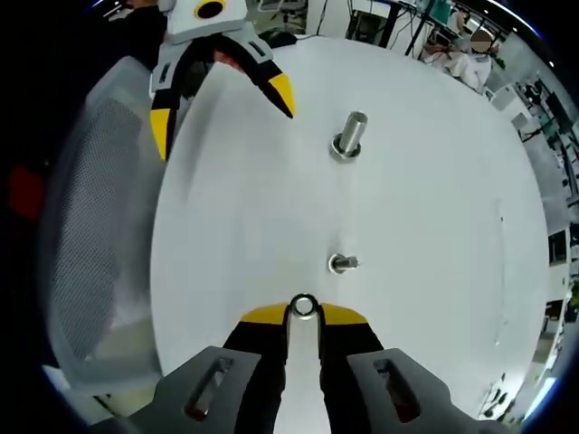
estimated depth of point (144, 243) ... 19 centimeters
depth margin point (152, 153) over point (182, 325) ... 3 centimeters
point (219, 212) camera range ... 20 centimeters
